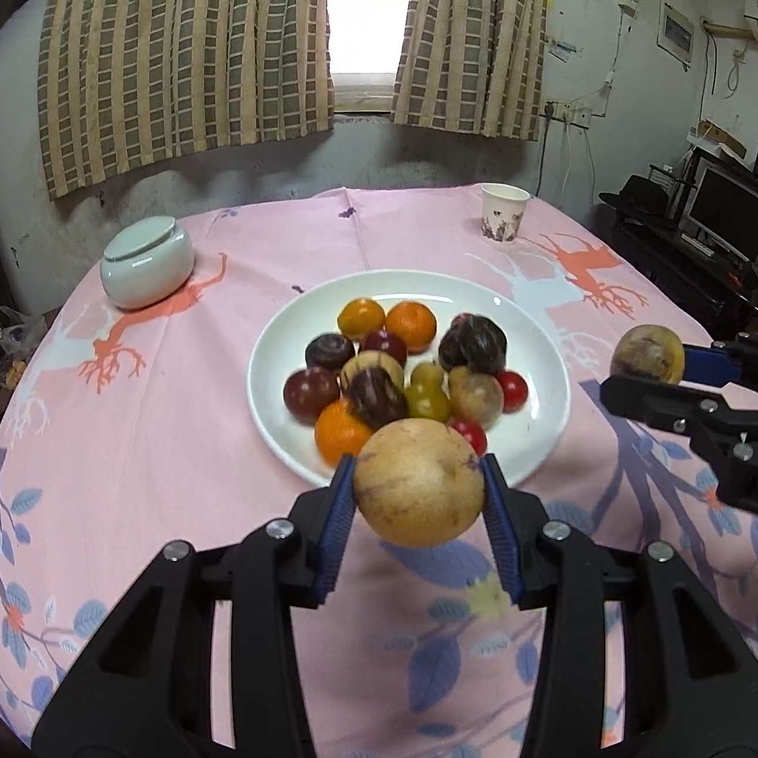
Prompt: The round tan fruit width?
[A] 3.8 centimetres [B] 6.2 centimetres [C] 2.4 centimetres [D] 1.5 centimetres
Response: A

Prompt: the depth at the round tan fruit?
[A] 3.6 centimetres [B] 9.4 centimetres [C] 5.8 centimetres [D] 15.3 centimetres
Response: B

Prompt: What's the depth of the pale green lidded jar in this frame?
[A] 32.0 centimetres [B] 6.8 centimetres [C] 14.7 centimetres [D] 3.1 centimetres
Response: A

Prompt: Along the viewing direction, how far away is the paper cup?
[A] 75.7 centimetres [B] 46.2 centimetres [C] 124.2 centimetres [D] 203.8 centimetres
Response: B

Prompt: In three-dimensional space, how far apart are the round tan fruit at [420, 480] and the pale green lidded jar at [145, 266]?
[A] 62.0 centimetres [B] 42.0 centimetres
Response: B

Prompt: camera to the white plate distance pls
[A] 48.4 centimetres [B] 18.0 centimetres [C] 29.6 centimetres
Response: C

